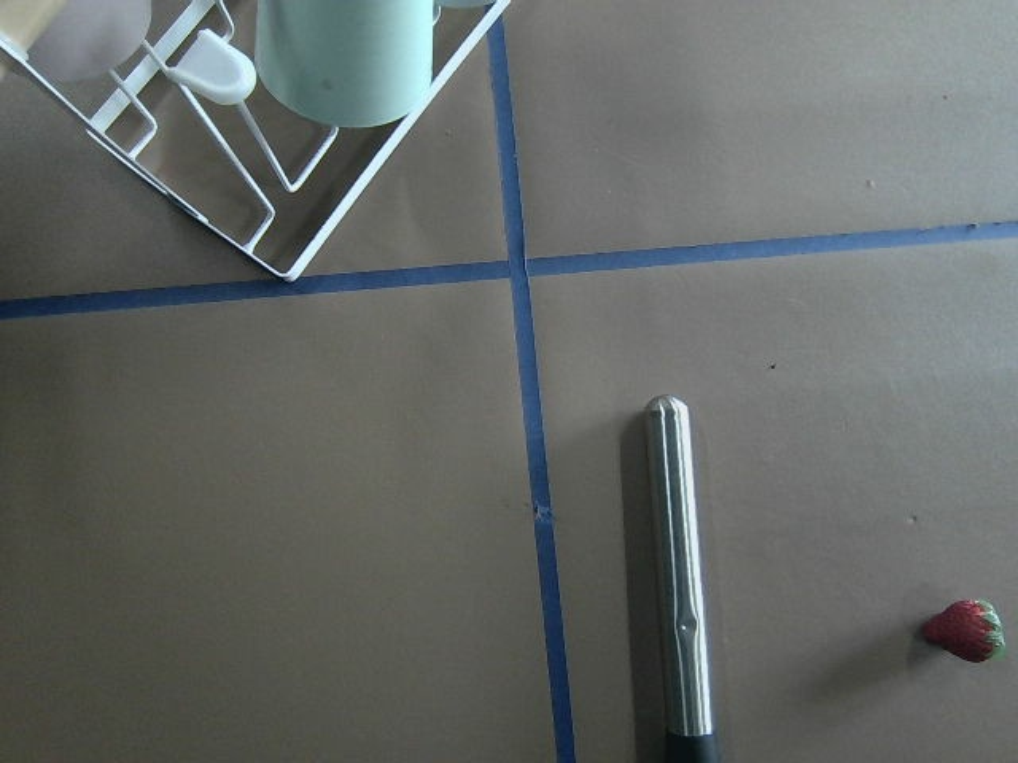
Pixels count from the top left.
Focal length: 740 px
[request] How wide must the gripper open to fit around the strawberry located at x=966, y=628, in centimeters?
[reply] 3.2 centimeters wide.
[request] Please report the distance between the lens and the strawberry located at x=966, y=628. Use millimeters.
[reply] I'd say 383 millimeters.
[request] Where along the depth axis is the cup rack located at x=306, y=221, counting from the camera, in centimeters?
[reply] Maybe 39.6 centimeters.
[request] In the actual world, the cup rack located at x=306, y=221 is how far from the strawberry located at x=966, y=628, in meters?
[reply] About 0.407 meters.
